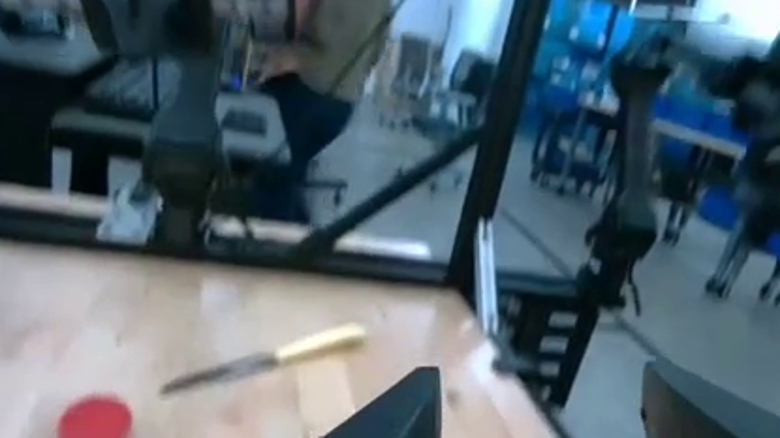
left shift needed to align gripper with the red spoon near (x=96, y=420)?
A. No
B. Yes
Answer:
B
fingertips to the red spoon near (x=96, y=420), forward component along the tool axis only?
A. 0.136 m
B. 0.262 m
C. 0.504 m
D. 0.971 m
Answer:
B
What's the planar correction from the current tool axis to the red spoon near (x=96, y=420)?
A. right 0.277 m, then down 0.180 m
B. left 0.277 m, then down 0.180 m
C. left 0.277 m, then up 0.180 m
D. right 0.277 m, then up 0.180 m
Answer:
B
